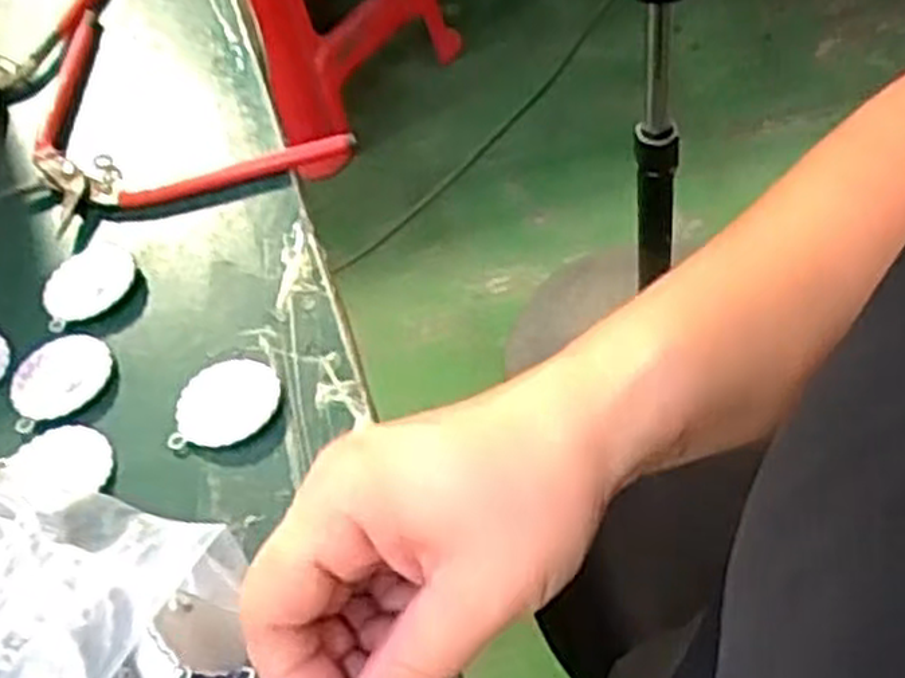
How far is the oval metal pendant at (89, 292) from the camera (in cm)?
38.9
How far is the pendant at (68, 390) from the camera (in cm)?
36.3
